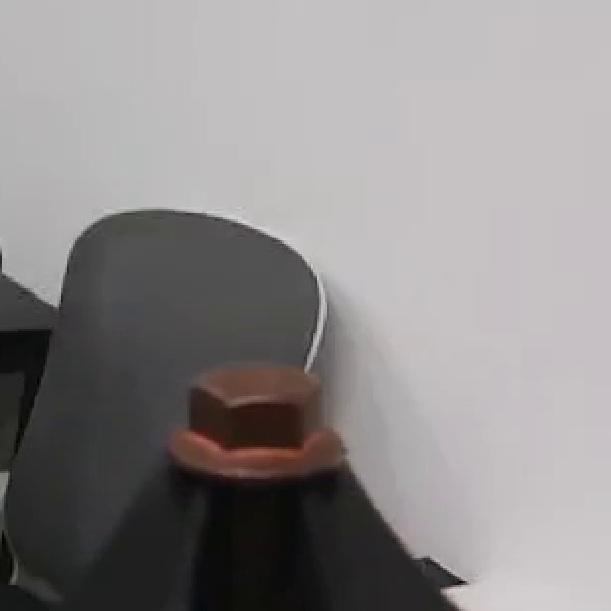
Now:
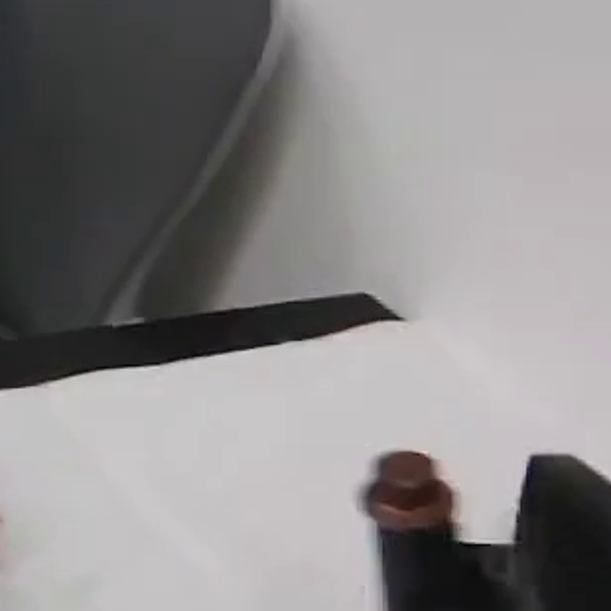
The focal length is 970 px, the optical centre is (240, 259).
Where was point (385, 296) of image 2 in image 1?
[447, 561]
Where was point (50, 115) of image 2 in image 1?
[119, 403]
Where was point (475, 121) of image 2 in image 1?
[510, 388]
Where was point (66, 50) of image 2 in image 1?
[130, 342]
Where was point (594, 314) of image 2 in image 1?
out of view
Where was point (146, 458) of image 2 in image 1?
out of view
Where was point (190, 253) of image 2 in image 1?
hidden
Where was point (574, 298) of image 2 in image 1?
out of view
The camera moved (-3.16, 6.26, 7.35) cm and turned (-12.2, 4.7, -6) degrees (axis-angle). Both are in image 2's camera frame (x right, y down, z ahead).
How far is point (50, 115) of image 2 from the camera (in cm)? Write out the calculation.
Match in image 1: (119, 403)
Lens distortion: small
Corrected for the turn = (119, 403) rotated by (12.2, -4.7, 6) degrees = (35, 178)
Shift in y = 178 - 115 = 63 px
Pixels from centre = 178 - 259 = -81 px
Depth = (focal length * move down - pixels from centre * move ahead) / shift = (970 * 6.26 - (-81) * 7.35) / 63 = (6072.2 - (-595.35)) / 63 = 6667.55 / 63 = 105.8 cm
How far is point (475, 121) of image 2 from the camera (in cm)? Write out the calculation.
Match in image 1: (510, 388)
Lens distortion: small
Corrected for the turn = (510, 388) rotated by (12.2, -4.7, 6) degrees = (420, 203)
Shift in y = 203 - 121 = 82 px
Pixels from centre = 203 - 259 = -56 px
Depth = (focal length * move down - pixels from centre * move ahead) / shift = (970 * 6.26 - (-56) * 7.35) / 82 = (6072.2 - (-411.6)) / 82 = 6483.8 / 82 = 79.1 cm
